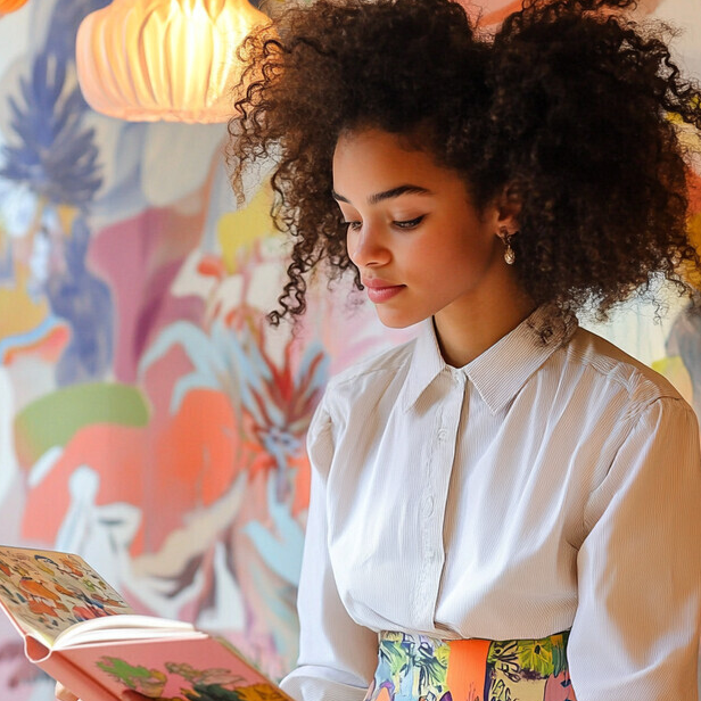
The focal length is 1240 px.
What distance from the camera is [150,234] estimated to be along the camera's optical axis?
2.55 meters

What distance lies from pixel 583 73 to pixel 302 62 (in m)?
0.37

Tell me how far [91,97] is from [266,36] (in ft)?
1.13

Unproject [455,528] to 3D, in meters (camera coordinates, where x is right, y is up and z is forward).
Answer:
(0.13, -0.22, 1.54)

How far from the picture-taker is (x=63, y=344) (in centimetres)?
254

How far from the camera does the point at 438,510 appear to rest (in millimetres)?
1549

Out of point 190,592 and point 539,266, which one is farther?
point 190,592

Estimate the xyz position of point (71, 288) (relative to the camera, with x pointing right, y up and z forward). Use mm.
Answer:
(-565, 125, 2539)

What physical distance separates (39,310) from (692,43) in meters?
1.37

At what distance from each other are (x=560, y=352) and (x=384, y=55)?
0.43m

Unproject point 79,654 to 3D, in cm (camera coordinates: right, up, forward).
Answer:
(-24, -27, 112)

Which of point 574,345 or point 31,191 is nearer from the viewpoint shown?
point 574,345

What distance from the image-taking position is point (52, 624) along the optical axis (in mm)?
1183

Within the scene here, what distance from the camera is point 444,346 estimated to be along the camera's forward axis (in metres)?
1.66

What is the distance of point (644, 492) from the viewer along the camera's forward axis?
138 centimetres

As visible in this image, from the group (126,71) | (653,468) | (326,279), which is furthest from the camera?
(326,279)

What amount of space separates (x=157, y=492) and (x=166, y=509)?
0.13 feet

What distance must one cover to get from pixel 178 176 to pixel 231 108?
0.49 metres

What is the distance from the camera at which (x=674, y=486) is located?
1395 mm

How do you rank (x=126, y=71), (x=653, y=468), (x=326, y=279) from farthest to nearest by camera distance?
(x=326, y=279)
(x=126, y=71)
(x=653, y=468)

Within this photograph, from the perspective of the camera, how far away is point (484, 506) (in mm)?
1505

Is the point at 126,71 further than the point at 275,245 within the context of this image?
No

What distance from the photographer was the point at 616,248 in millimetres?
1529
